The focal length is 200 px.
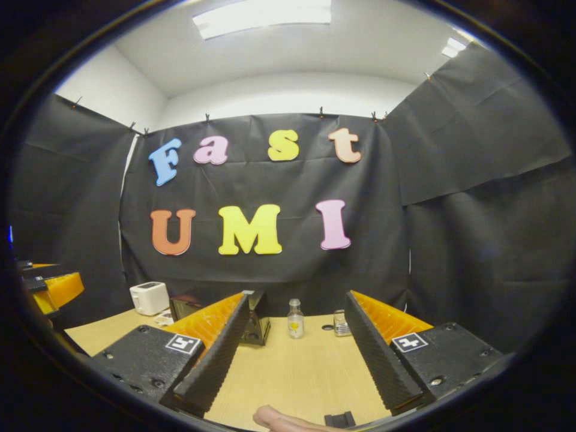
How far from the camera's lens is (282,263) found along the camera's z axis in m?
1.03

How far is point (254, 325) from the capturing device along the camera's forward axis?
0.55 m

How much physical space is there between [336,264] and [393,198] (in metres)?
0.57

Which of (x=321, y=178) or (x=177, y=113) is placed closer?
(x=321, y=178)

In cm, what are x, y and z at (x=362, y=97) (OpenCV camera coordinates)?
(62.1, -114.8, 126.1)

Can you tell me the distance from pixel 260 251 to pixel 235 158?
0.65 metres

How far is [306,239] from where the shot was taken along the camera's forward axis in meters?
1.05

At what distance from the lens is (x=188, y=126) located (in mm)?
1126

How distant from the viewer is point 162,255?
97.3 centimetres

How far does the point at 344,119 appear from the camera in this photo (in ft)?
3.82

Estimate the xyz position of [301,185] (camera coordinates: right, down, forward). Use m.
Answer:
(0.077, -0.202, 1.098)

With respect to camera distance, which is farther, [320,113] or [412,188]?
[320,113]

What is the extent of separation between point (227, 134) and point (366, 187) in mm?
970

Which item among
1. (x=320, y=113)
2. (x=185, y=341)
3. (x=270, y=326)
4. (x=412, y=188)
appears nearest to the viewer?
(x=185, y=341)

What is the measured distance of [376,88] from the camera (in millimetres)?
1287

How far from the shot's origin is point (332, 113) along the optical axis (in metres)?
1.21

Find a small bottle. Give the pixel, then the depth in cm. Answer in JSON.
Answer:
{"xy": [296, 319], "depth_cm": 63.2}

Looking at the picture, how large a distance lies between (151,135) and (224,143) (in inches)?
25.86
